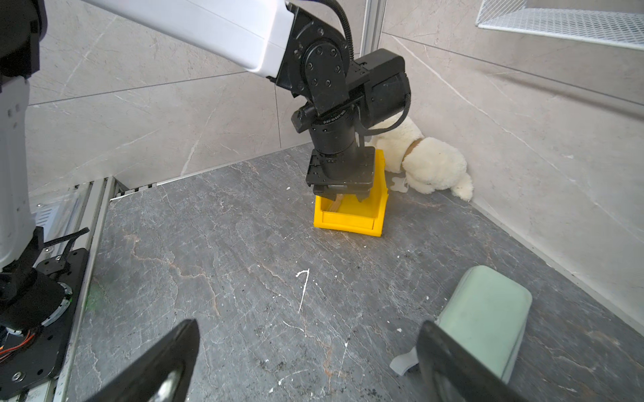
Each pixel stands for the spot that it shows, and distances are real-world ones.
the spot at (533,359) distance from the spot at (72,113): 33.9 in
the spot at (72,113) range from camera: 17.8 in
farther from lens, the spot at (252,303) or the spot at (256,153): the spot at (256,153)
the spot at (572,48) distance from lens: 12.4 in
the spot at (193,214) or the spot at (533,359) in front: the spot at (533,359)
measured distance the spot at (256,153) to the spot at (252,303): 17.4 in
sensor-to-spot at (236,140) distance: 24.7 in
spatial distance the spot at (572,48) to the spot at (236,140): 26.0 in
